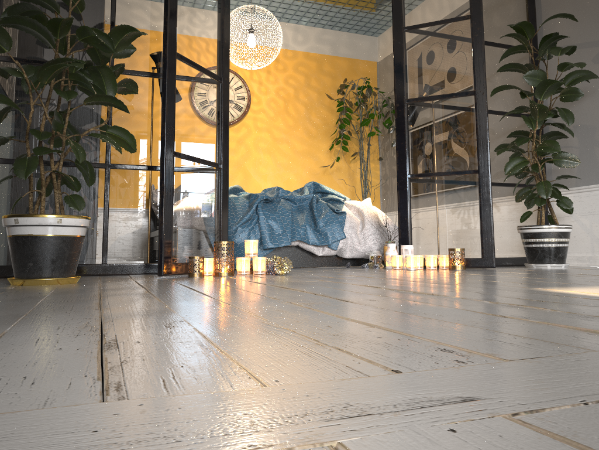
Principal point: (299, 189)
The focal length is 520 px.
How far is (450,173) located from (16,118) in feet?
9.00

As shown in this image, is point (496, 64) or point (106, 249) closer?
point (106, 249)

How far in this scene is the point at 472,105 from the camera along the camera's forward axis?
11.8 feet

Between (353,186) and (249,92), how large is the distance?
175cm

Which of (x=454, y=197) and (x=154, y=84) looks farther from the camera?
(x=454, y=197)

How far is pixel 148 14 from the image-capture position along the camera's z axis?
323 cm

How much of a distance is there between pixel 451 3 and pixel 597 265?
7.13 feet

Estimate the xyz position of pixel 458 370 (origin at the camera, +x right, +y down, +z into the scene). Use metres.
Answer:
(0.18, 0.21, 0.60)

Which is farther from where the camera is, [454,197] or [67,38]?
[454,197]

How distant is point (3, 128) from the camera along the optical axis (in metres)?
2.87

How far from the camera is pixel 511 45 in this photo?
428 centimetres

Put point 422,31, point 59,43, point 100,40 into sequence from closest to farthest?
point 100,40
point 59,43
point 422,31

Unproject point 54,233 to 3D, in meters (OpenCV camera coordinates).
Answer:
(-1.04, 0.19, 2.19)

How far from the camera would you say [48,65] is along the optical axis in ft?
7.52

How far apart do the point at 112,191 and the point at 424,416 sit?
288cm

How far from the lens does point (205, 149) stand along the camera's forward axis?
3.08 metres

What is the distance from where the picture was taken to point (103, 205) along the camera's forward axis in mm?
3008

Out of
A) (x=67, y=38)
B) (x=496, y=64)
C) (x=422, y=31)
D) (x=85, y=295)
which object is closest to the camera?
(x=85, y=295)

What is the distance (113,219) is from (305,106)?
12.6ft

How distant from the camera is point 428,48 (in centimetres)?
377

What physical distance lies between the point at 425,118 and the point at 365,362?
3.27 m

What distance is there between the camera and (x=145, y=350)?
0.73 m

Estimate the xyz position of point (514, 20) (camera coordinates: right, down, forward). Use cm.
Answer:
(180, -141, 433)
